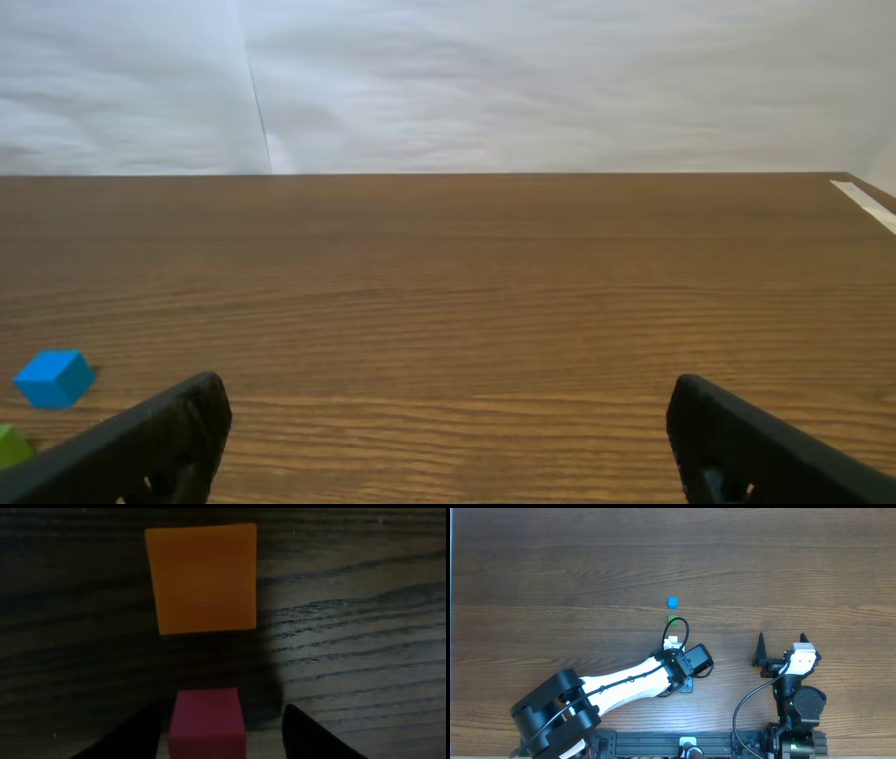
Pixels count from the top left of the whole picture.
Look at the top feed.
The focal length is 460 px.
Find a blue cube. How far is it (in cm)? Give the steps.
Pixel: (52, 378)
Edges: (35, 356), (78, 399)
Size in pixels = √((78 - 35)² + (399 - 356)²) = 61 px
Physical size ≈ 4.0 cm
Distance from the camera = focal length · physical size / size in pixels = 460 · 4.0 / 61 = 30.2 cm
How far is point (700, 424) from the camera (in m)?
0.08
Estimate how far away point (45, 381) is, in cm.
29.3
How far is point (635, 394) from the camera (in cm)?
31.2
